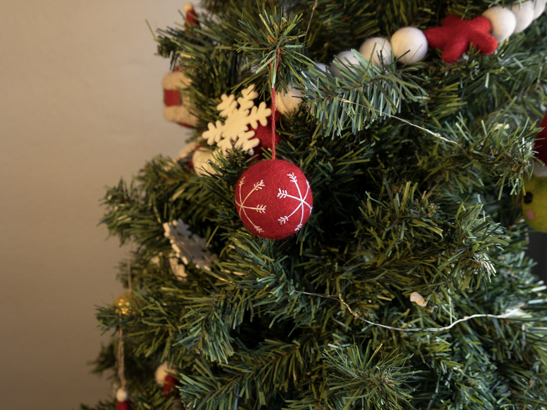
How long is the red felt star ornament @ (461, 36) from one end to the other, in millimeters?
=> It's 58 mm long.
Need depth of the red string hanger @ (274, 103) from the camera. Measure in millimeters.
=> I'd say 372 mm.
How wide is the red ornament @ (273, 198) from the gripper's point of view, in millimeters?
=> Probably around 56 mm.
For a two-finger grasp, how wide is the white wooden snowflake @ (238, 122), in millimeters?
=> About 61 mm, judging by the image.
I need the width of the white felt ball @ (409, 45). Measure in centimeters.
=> Probably around 3.1 cm.
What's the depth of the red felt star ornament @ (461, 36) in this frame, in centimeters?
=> About 39.5 cm.
